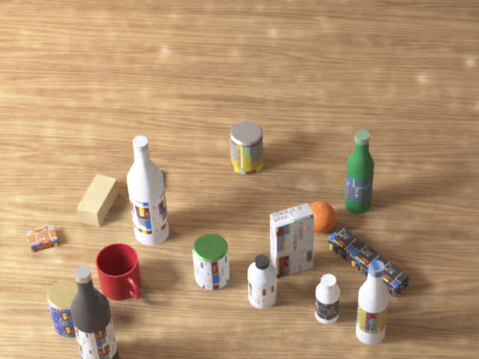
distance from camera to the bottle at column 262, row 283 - 2.58m
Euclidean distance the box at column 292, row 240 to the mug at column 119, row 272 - 0.39m
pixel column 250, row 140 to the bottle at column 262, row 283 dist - 0.38m
